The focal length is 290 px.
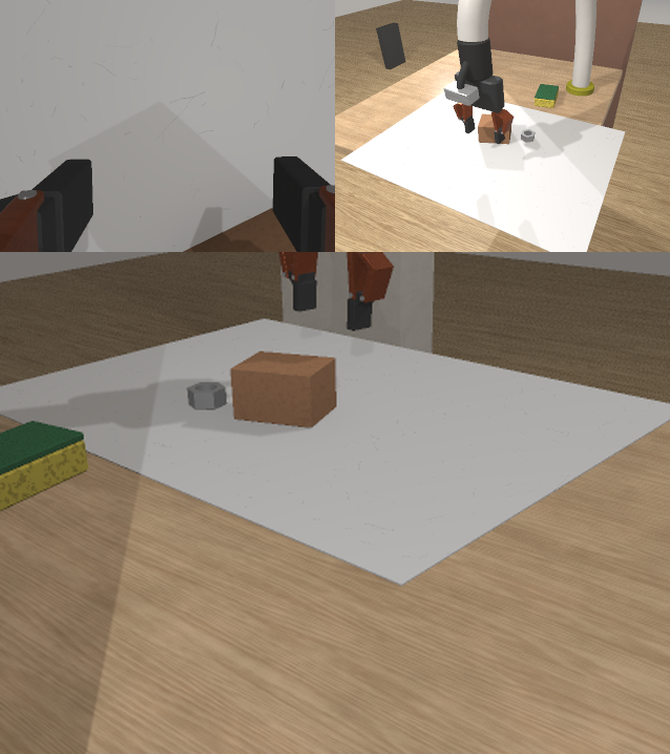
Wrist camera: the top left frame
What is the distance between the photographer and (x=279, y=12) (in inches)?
6.28

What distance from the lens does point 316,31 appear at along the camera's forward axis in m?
0.16

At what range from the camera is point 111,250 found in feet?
0.69

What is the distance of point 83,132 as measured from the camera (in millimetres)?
192

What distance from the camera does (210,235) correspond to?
0.20m
